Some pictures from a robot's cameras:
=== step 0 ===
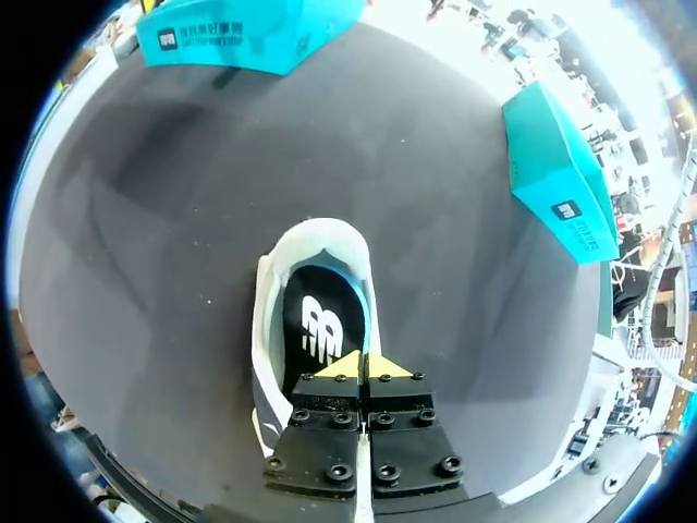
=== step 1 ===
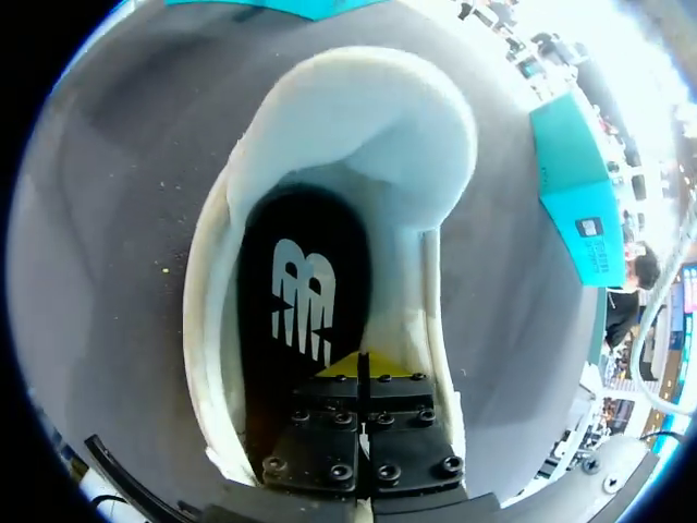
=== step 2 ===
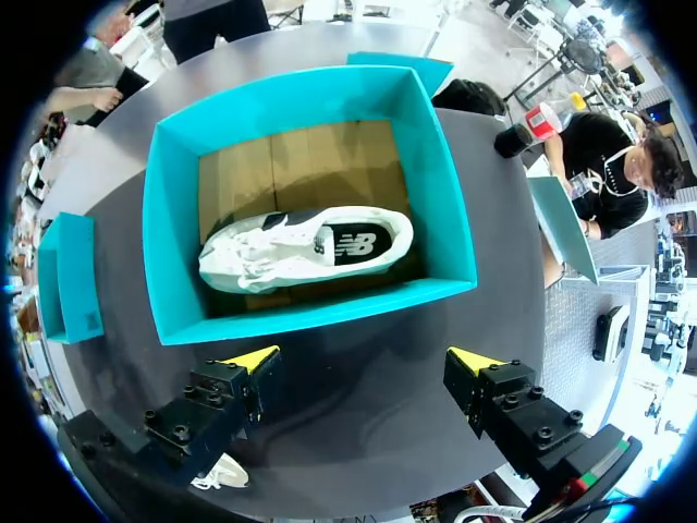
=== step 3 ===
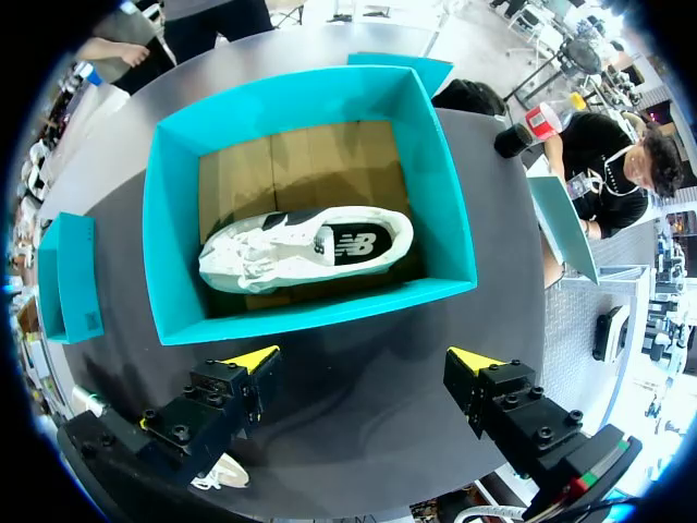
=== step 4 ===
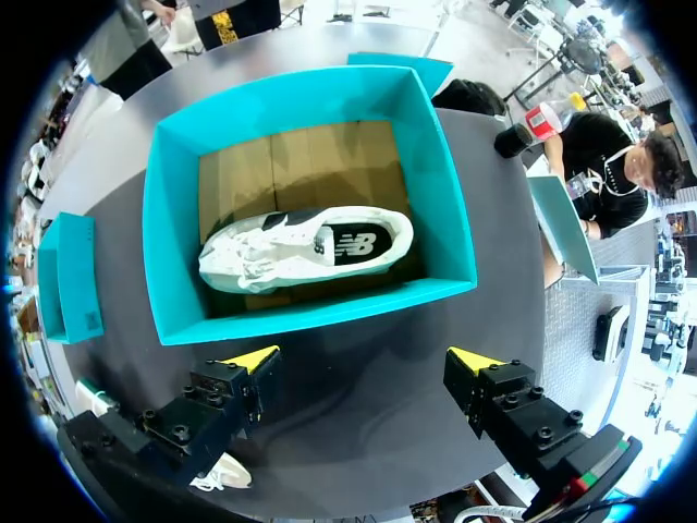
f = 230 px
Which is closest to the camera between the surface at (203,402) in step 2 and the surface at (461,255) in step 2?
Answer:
the surface at (203,402) in step 2
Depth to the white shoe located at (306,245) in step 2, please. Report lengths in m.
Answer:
0.238 m
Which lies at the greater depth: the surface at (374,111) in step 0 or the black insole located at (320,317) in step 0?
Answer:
the surface at (374,111) in step 0
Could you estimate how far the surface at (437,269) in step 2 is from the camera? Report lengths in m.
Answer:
0.310 m
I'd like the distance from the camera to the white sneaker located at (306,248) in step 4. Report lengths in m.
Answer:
0.239 m
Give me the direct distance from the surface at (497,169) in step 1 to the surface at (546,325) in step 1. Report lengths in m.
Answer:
0.249 m
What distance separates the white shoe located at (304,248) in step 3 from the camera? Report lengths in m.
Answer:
0.239 m
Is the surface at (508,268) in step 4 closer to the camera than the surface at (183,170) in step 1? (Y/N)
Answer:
N
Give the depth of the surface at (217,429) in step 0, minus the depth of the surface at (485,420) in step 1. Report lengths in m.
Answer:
-0.048 m
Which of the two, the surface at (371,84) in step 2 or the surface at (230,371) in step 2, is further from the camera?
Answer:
the surface at (371,84) in step 2
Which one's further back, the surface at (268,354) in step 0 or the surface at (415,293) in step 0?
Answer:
the surface at (415,293) in step 0
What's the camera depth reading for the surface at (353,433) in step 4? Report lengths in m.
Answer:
0.350 m
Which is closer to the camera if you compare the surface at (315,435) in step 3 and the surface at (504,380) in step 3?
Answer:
the surface at (504,380) in step 3
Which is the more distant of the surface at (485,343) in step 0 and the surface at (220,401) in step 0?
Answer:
the surface at (485,343) in step 0
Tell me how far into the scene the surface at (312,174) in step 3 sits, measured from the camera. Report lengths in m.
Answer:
0.336 m
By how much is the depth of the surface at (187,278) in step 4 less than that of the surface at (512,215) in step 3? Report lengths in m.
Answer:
0.134 m
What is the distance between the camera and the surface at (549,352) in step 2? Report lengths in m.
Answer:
1.347 m
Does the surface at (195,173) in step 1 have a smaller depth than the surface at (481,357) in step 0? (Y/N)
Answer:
Y
